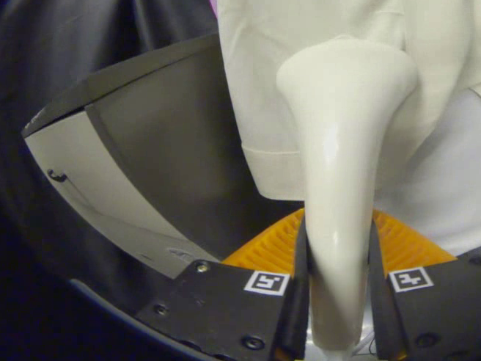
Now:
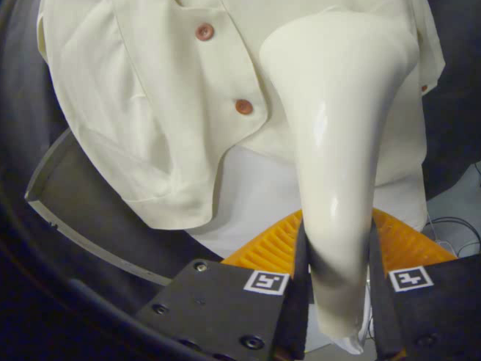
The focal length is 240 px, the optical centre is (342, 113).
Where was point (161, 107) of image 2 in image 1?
[427, 24]
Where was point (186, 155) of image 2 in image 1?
[425, 89]
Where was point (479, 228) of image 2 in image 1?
out of view
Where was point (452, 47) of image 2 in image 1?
out of view
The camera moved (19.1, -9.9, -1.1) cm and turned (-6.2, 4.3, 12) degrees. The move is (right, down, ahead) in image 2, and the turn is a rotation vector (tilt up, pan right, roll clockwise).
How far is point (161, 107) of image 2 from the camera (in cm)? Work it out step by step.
Match in image 1: (427, 24)
Lens distortion: too large to triangulate
Depth by eye ≈ 16.7 cm
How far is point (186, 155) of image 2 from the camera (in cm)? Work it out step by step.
Match in image 1: (425, 89)
Lens distortion: too large to triangulate
Depth by eye ≈ 19.1 cm
